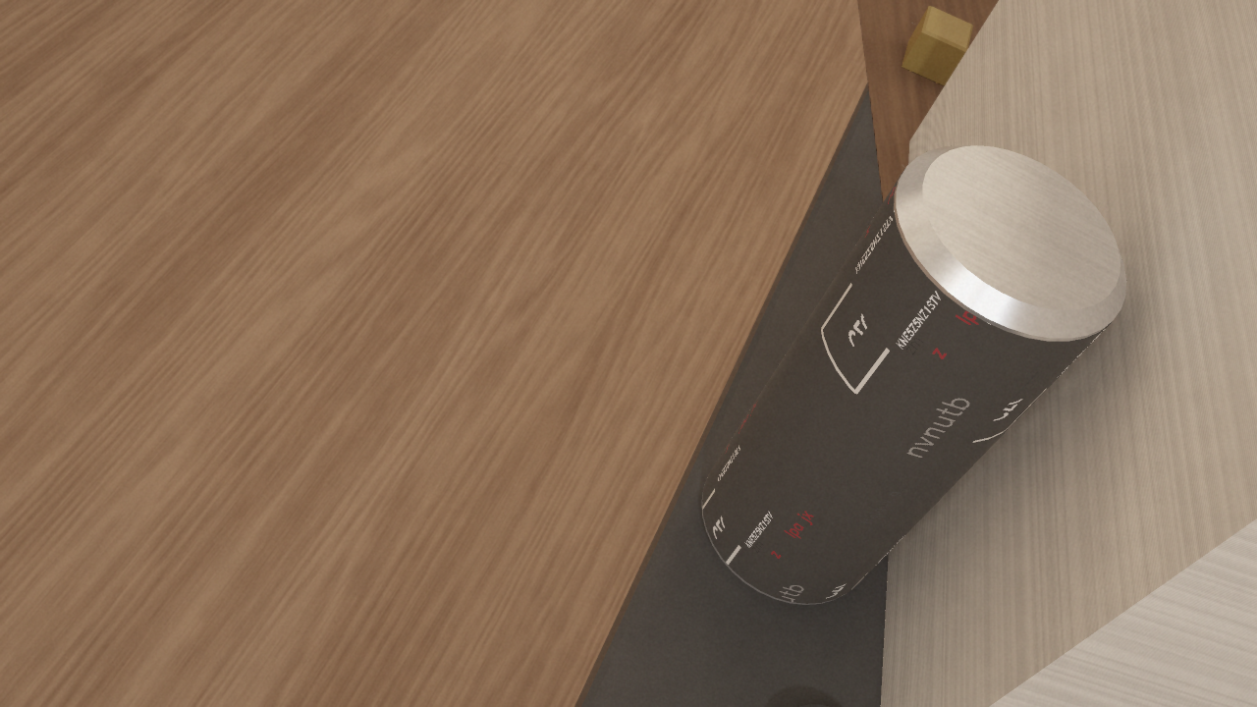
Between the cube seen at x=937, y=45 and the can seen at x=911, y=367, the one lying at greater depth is the cube.
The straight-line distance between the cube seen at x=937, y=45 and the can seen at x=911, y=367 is 27.8cm.
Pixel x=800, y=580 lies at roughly 32.3cm from the camera.
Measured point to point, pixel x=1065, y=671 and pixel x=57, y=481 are 112.2cm apart.
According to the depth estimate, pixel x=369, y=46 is 164.5cm from the camera.
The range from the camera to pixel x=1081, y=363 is 27.7cm.
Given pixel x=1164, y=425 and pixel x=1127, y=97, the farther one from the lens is pixel x=1127, y=97.
